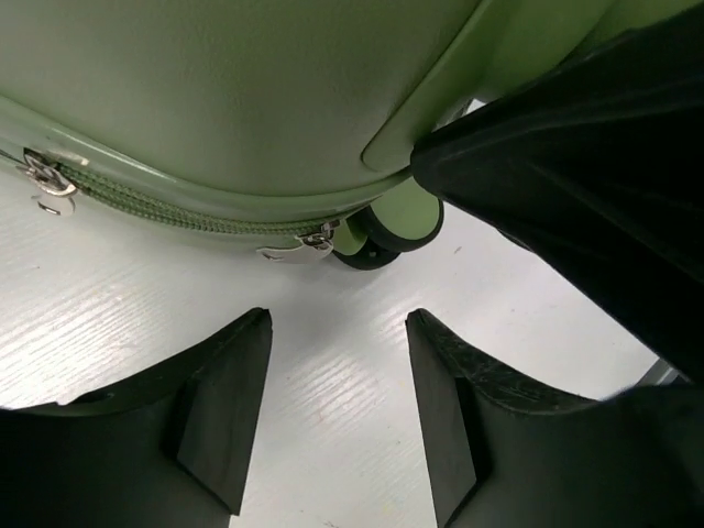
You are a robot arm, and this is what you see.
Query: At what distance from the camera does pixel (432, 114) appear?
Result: 8.6 centimeters
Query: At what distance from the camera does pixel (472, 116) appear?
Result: 7.9 centimeters
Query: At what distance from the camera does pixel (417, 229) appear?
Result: 21.7 centimeters
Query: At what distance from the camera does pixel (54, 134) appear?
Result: 9.6 centimeters
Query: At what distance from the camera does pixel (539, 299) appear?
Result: 31.5 centimeters
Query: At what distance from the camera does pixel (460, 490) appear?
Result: 8.4 centimeters
